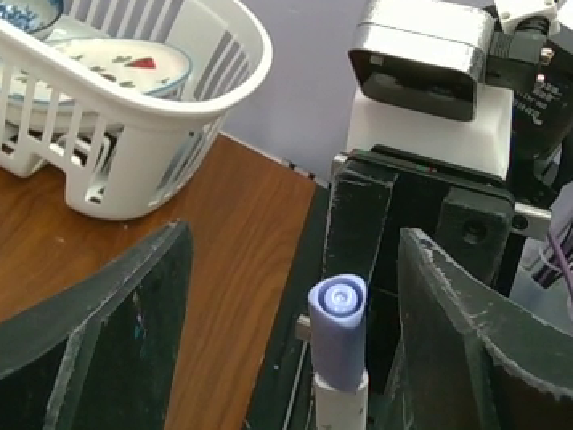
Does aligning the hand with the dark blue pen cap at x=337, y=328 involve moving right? Yes
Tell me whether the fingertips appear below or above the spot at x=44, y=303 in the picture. Above
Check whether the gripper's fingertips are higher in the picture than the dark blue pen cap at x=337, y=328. Yes
